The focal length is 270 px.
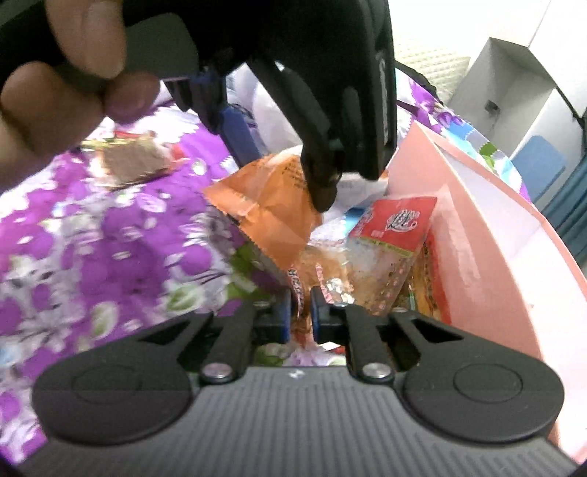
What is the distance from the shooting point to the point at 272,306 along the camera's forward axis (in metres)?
0.10

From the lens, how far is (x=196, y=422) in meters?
0.04

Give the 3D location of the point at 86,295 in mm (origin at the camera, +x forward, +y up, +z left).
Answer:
(122, -41, 126)

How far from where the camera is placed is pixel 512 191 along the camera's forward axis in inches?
12.04

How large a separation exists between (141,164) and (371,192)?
22.9 centimetres

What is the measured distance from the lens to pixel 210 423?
3.9 centimetres

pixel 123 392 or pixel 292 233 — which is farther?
pixel 292 233

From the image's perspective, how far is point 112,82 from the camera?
0.202 feet

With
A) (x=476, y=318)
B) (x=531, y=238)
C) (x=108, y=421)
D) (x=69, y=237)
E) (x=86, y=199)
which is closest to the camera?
(x=108, y=421)

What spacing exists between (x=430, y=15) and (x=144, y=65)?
2.05 meters

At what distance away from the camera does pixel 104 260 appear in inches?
5.49

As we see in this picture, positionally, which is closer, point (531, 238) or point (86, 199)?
point (86, 199)

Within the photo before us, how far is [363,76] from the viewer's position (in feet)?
0.22

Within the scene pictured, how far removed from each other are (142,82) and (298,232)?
0.11 metres

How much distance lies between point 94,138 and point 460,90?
2.11 metres

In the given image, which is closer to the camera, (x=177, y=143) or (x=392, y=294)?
(x=392, y=294)

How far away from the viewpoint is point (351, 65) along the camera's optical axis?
6.7 cm

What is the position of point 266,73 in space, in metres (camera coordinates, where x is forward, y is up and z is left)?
(0.088, 0.056, 0.011)

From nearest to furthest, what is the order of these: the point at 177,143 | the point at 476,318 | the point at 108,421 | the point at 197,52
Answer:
the point at 108,421, the point at 197,52, the point at 476,318, the point at 177,143

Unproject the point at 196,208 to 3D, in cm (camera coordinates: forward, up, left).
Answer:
(20.9, 1.4, 8.2)

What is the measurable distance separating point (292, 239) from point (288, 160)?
48mm

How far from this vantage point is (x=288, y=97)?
9.5cm

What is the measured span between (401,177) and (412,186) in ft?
0.11
